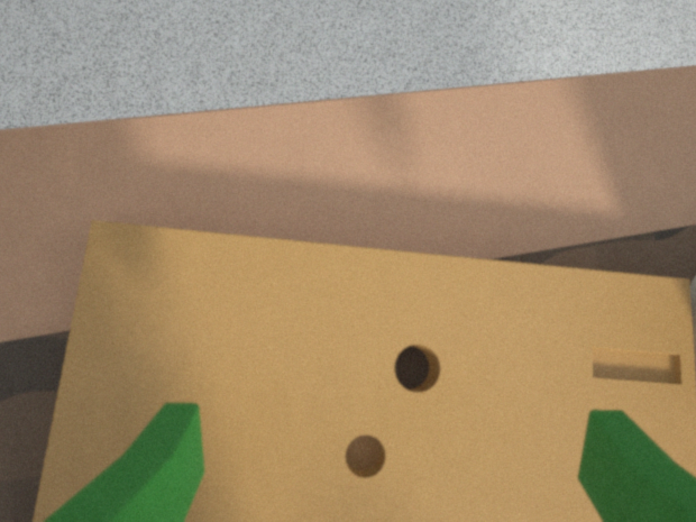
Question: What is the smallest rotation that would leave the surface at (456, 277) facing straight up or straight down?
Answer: Roughly 0 degrees.

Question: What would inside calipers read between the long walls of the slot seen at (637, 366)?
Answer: Roughly 1 cm.

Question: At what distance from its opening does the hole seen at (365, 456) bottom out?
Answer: Roughly 1 cm.

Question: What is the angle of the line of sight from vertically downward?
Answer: Roughly 12 degrees.

